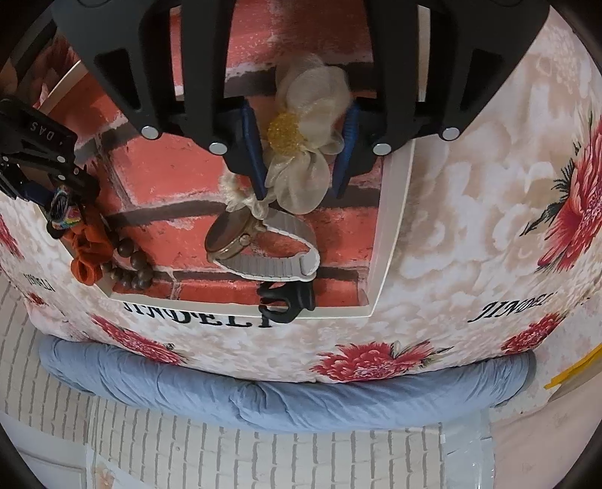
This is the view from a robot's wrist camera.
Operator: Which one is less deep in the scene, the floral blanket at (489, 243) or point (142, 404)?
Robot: The floral blanket at (489, 243) is nearer the lens.
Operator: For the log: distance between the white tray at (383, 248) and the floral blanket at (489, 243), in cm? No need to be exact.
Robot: 13 cm or so.
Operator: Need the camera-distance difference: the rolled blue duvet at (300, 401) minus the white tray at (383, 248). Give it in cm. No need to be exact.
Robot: It's 34 cm deeper.
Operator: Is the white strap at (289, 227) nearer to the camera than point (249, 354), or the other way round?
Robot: the white strap at (289, 227)
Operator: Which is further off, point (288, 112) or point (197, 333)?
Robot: I think point (197, 333).
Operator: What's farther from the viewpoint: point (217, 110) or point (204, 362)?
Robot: Point (204, 362) is the farther one.
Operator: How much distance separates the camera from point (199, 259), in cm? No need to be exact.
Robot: The depth is 20 cm.
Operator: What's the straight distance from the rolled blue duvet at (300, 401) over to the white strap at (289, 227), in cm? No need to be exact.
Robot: About 53 cm apart.
